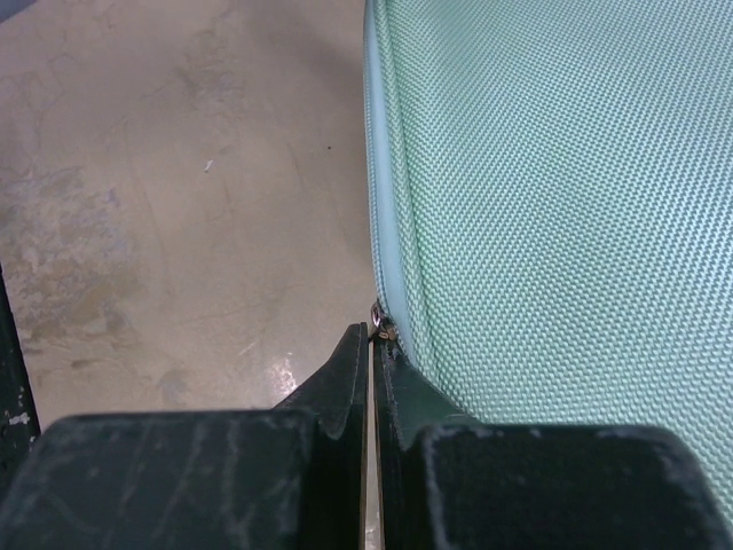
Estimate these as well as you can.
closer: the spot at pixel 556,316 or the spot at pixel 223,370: the spot at pixel 556,316
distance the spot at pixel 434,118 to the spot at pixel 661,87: 72mm
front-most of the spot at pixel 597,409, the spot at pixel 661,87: the spot at pixel 597,409
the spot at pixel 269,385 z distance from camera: 210mm
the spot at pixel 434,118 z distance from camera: 146mm
